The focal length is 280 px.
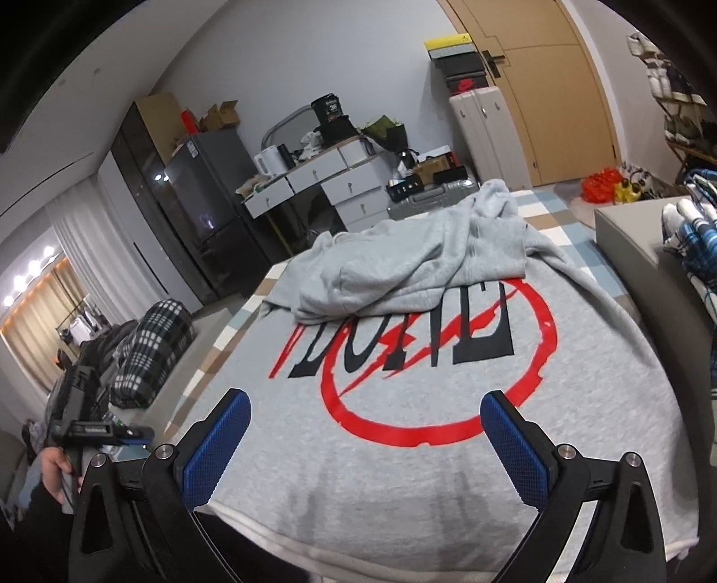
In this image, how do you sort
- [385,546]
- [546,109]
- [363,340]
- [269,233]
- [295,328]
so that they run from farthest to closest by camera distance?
[269,233] > [546,109] > [295,328] > [363,340] > [385,546]

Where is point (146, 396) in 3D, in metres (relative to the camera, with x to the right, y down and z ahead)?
(-0.395, 0.154, 0.360)

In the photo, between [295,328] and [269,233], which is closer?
[295,328]

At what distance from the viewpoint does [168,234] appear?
6.765 feet

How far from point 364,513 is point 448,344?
0.566 feet

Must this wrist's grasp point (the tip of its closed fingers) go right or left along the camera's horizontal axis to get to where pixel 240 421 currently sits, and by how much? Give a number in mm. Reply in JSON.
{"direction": "left", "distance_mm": 50}

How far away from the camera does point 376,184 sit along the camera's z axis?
4.689ft

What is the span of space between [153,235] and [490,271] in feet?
9.855

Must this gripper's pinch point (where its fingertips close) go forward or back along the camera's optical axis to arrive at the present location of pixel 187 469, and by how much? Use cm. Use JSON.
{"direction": "back", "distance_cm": 7.3}

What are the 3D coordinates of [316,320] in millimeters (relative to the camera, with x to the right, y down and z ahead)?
(-72, 15, 390)

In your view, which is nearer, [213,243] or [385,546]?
[385,546]

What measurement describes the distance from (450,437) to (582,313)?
0.174 m

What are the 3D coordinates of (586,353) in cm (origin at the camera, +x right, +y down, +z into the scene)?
(18.2, 3.6, 17.4)

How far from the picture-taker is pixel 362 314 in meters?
0.353

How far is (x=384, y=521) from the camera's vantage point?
14.9 centimetres

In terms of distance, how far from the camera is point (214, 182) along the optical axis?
1.574m

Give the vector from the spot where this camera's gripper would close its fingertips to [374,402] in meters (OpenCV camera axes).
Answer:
(0.006, 0.047, 0.110)

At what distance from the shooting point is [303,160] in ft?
4.799

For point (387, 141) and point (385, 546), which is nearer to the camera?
point (385, 546)

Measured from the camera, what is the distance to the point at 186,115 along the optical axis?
56.94 inches

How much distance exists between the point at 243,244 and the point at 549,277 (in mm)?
2039

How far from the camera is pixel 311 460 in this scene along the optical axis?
0.694ft

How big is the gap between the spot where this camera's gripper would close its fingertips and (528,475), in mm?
83

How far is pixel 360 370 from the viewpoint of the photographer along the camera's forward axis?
0.925 ft

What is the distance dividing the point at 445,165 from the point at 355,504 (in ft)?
4.722

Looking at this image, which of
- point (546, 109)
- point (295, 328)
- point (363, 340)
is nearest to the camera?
point (363, 340)

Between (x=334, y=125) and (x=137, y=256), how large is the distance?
2621 mm
